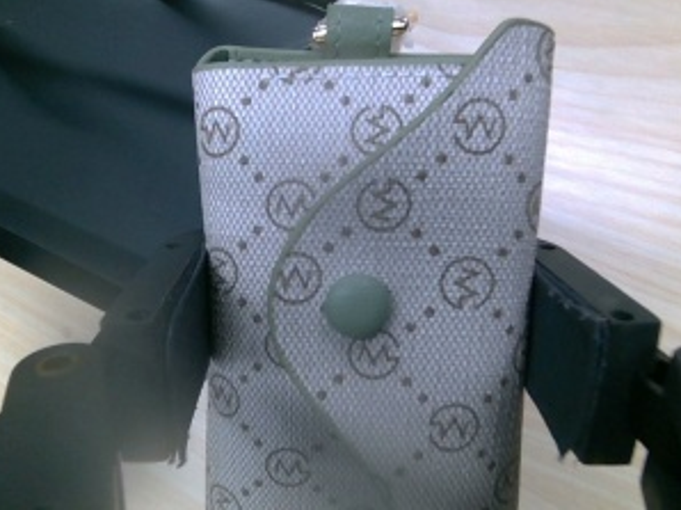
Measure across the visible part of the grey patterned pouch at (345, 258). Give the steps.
Real size: about 4.7 cm
Opposite edges: (211, 258), (533, 258)
Size in the image = 533 - 211 = 322 px
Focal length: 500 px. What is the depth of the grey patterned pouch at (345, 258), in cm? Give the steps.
Distance from the camera = focal length * real size / size in the image = 500 * 4.7 / 322 = 7.3 cm
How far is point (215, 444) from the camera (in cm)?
8.3
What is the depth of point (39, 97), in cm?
24.8
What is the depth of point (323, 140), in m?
0.070
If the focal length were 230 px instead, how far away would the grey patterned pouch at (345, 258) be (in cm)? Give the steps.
Distance from the camera = focal length * real size / size in the image = 230 * 4.7 / 322 = 3.4 cm
